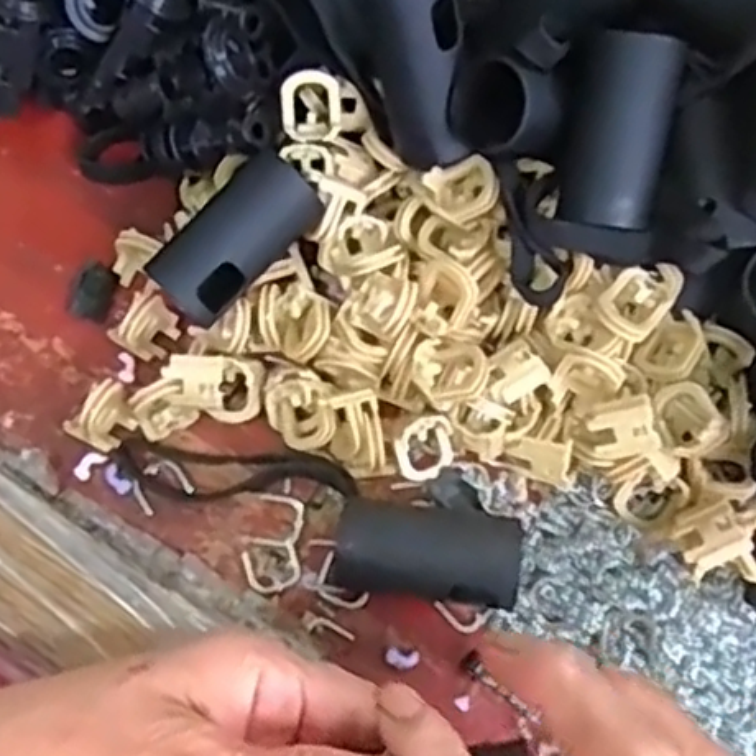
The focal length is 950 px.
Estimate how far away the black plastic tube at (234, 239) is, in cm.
33.5
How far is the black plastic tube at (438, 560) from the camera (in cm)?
32.7
